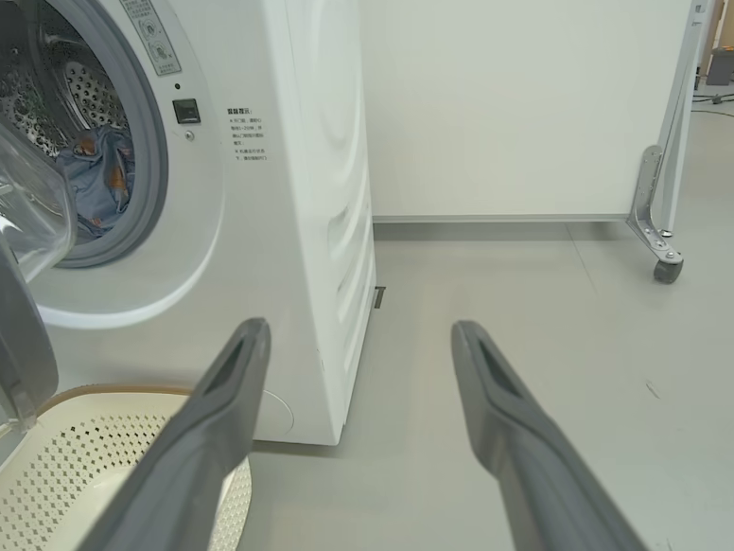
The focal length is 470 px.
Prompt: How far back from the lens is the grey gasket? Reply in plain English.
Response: Seen from the camera, the grey gasket lies at a depth of 42.7 centimetres.

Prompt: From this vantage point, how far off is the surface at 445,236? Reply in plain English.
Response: The range from the camera to the surface at 445,236 is 119.7 centimetres.

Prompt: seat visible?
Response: no

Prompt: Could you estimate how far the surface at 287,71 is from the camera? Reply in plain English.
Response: The z-distance from the camera to the surface at 287,71 is 39.2 centimetres.

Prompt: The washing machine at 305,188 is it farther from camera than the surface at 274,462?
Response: no

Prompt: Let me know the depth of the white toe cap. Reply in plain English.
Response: There isn't a white toe cap in this view.

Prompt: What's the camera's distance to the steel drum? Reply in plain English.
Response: The steel drum is at a depth of 68.0 centimetres.

